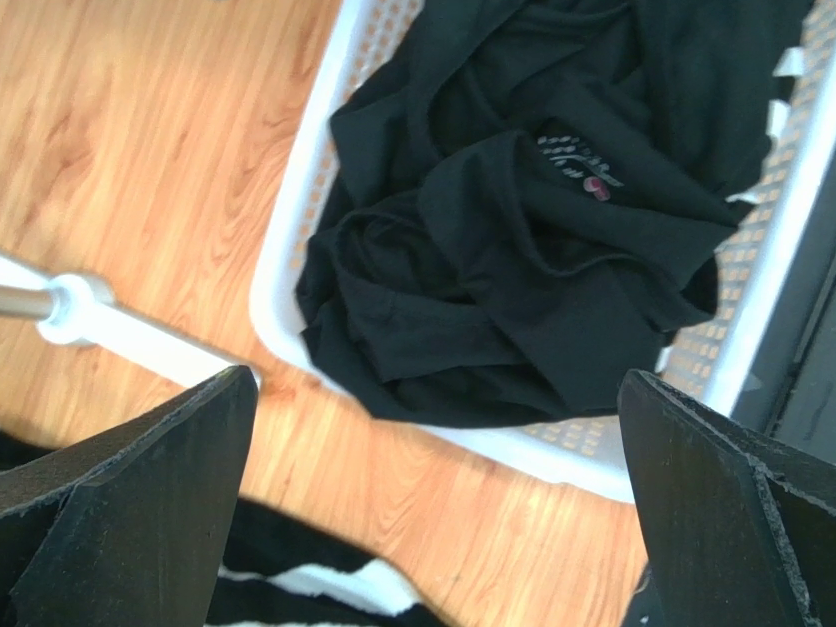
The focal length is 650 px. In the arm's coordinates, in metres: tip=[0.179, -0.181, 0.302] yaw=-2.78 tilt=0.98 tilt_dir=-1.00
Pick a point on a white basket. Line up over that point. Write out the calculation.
White basket: pixel (566, 452)
Spot straight below the gripper: (544, 371)
Offset right in the picture ~ 0.007 m
Offset up in the picture ~ -0.041 m
Picture right, in the arm's axes = (cos(yaw), sin(yaw)) = (cos(-2.78), sin(-2.78)) = (-0.935, -0.354)
Picture up, in the arm's axes = (-sin(yaw), cos(yaw)) = (0.354, -0.935)
Move = offset right * picture right + offset up * picture up = 0.007 * (-0.935, -0.354) + (-0.041) * (0.354, -0.935) = (-0.021, 0.036) m
New position = tip + move = (0.179, -0.181) + (-0.021, 0.036) = (0.158, -0.145) m
Distance to move = sqrt((-0.021)**2 + 0.036**2) = 0.042 m
Lined up to begin with (within 0.02 m)? 0.042 >= 0.02, so no
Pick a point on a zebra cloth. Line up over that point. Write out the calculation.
Zebra cloth: pixel (313, 602)
Spot straight below the gripper: (544, 371)
Offset right in the picture ~ -0.178 m
Offset up in the picture ~ -0.167 m
Picture right, in the arm's axes = (cos(yaw), sin(yaw)) = (cos(-2.78), sin(-2.78)) = (-0.935, -0.354)
Picture up, in the arm's axes = (-sin(yaw), cos(yaw)) = (0.354, -0.935)
Move = offset right * picture right + offset up * picture up = -0.178 * (-0.935, -0.354) + (-0.167) * (0.354, -0.935) = (0.107, 0.219) m
New position = tip + move = (0.179, -0.181) + (0.107, 0.219) = (0.286, 0.038) m
Distance to move = sqrt(0.107**2 + 0.219**2) = 0.244 m
Lined up to begin with (within 0.02 m)? 0.244 >= 0.02, so no
